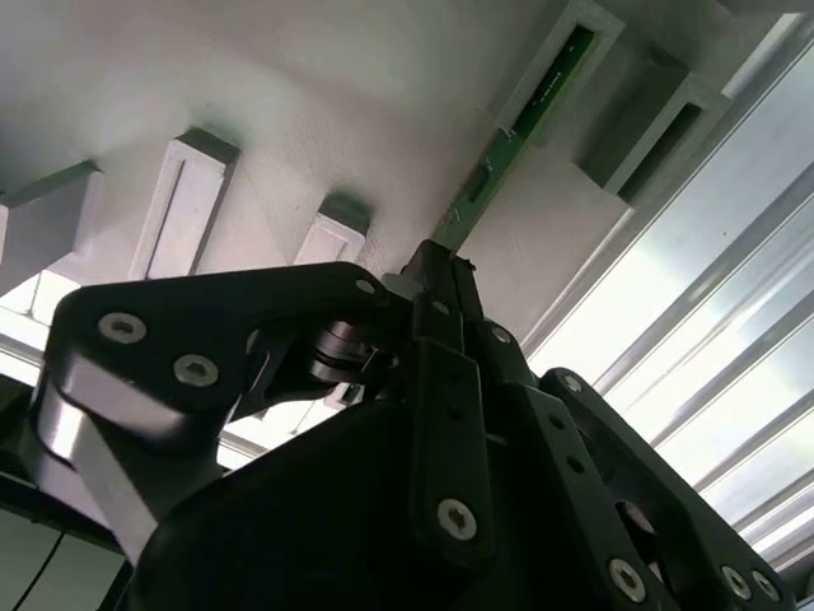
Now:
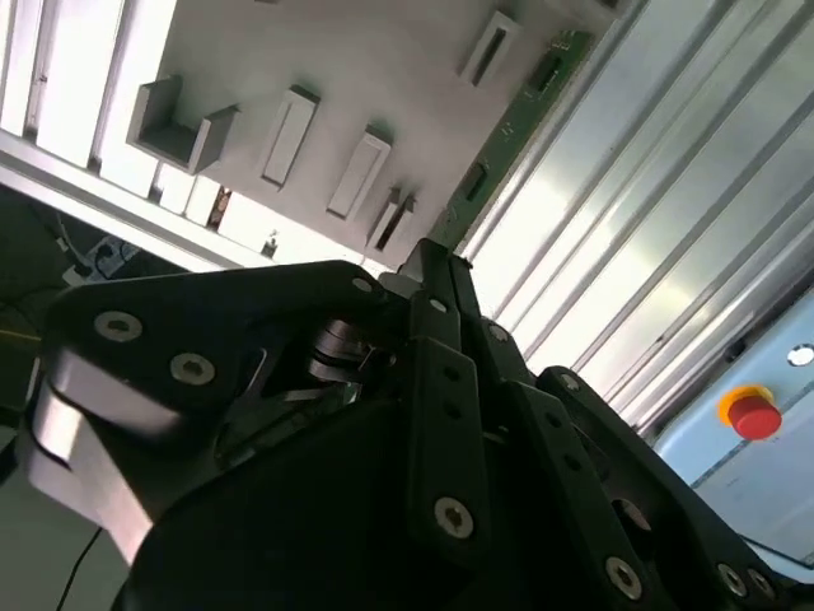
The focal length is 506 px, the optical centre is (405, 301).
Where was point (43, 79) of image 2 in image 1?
out of view
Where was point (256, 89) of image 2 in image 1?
[125, 134]
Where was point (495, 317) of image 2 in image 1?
hidden
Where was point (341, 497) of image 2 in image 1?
on the gripper
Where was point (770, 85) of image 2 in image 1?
out of view
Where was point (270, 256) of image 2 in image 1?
hidden
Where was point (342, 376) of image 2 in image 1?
moved
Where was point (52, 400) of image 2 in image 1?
on the gripper
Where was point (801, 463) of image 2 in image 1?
out of view
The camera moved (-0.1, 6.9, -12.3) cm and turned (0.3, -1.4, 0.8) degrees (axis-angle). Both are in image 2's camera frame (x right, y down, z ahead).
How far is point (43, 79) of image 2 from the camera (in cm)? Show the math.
In image 1: out of view, so can't triangulate
Estimated depth ≈ 29.4 cm
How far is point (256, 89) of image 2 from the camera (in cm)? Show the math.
In image 1: (125, 134)
Lens distortion: small
Corrected for the turn = (125, 134) rotated by (-0.3, 1.4, -0.8) degrees = (139, 143)
Shift in x = 139 - 256 = -117 px
Pixels from centre = 139 - 405 = -266 px
Depth = (focal length · move right - pixels from centre · move ahead) / shift = (506 · (-0.1) - (-266) · (-12.3)) / (-117) = (-50.6 - 3271.8) / (-117) = -3322.4 / (-117) = 28.4 cm
